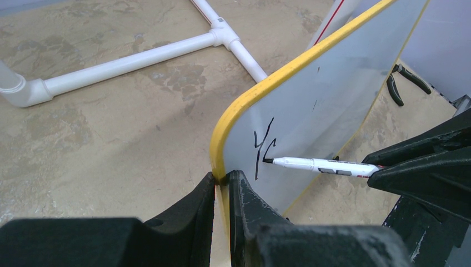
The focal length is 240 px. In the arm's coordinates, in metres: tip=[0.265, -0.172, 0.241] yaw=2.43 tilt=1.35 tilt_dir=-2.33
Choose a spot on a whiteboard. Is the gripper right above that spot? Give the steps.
Whiteboard: at (296, 117)
Spot straight below the gripper: (226, 174)
Offset right in the picture ≈ 0.049 m
Offset up in the picture ≈ 0.045 m
Picture right, in the arm's axes = (cos(yaw), sin(yaw)) = (cos(2.43), sin(2.43)) = (-0.757, 0.653)
Picture up, in the arm's axes = (-sin(yaw), cos(yaw)) = (-0.653, -0.757)
Move = offset right * picture right + offset up * picture up = 0.049 * (-0.757, 0.653) + 0.045 * (-0.653, -0.757) = (-0.066, -0.002) m
New position = tip + move = (0.265, -0.172) + (-0.066, -0.002) = (0.199, -0.174) m
Length of the move = sqrt((-0.066)^2 + (-0.002)^2) = 0.066 m
Lined up (within 0.02 m)? 0.066 >= 0.02, so no
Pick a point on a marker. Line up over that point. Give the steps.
Marker: at (326, 166)
Spot straight below the gripper: (226, 174)
Offset right in the picture ≈ 0.073 m
Offset up in the picture ≈ 0.012 m
Picture right, in the arm's axes = (cos(yaw), sin(yaw)) = (cos(2.43), sin(2.43)) = (-0.757, 0.653)
Picture up, in the arm's axes = (-sin(yaw), cos(yaw)) = (-0.653, -0.757)
Move = offset right * picture right + offset up * picture up = 0.073 * (-0.757, 0.653) + 0.012 * (-0.653, -0.757) = (-0.063, 0.039) m
New position = tip + move = (0.265, -0.172) + (-0.063, 0.039) = (0.202, -0.133) m
Length of the move = sqrt((-0.063)^2 + 0.039^2) = 0.074 m
Lined up before moving (within 0.02 m)? 0.074 >= 0.02, so no
